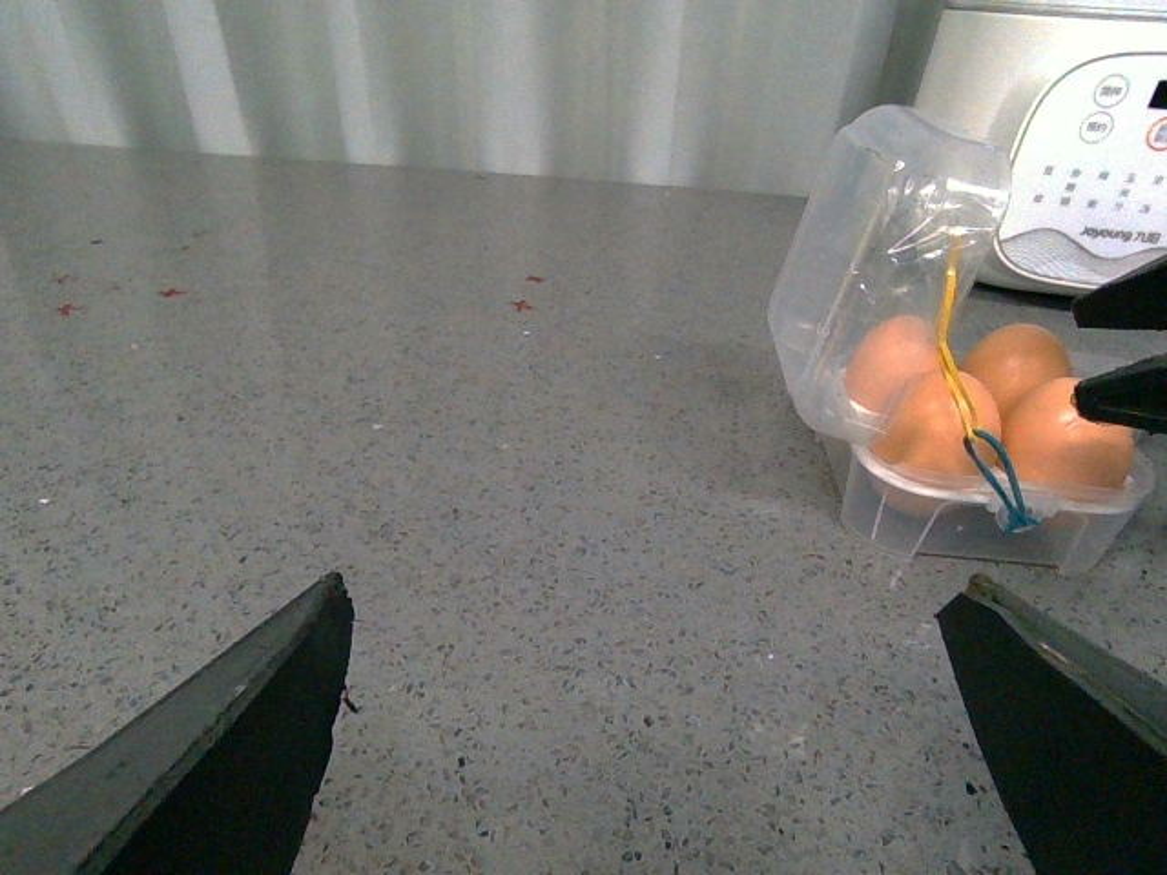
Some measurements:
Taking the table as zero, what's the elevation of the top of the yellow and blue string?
It reaches 10.2 cm.
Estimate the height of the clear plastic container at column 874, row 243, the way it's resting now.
Its top is 13.6 cm up.
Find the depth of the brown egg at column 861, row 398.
About 24.2 cm.
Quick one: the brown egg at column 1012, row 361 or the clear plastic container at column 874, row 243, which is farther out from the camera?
The brown egg is the more distant one.
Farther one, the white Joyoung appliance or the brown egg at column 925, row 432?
The white Joyoung appliance is more distant.
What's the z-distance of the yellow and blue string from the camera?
Maybe 23.6 cm.
